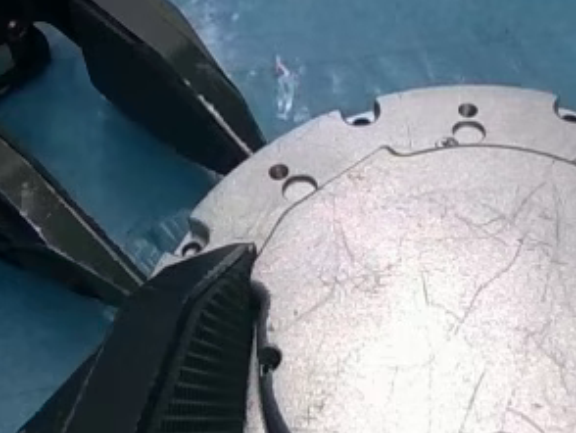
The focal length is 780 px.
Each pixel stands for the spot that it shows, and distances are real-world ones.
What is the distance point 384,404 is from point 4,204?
7.1 cm

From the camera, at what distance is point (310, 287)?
100 millimetres

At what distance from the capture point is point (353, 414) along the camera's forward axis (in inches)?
3.52

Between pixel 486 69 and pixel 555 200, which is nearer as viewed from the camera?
pixel 555 200

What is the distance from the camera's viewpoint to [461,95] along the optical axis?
0.394 ft

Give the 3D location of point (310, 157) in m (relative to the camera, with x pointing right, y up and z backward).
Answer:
(0.004, 0.009, -0.117)

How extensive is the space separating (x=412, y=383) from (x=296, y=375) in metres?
0.01

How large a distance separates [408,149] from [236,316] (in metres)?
0.04

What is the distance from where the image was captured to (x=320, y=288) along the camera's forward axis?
100 mm

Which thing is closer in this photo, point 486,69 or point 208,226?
point 208,226

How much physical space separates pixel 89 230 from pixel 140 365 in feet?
0.19

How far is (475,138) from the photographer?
115mm

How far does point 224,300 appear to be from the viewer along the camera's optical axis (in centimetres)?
9.2

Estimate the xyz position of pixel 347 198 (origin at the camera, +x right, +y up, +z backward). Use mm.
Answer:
(9, 2, -108)

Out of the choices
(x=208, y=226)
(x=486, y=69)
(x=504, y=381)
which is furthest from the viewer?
(x=486, y=69)

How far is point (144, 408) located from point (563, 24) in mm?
154

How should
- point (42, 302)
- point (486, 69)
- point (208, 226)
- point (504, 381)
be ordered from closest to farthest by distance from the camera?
point (504, 381)
point (208, 226)
point (42, 302)
point (486, 69)

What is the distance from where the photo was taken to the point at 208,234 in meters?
0.11

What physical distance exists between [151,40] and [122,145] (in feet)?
0.11

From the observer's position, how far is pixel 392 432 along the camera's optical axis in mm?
88

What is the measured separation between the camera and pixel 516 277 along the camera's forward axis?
0.317 feet

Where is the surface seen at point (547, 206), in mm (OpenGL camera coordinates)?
(35, 1, -102)

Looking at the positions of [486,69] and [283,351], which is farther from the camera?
[486,69]
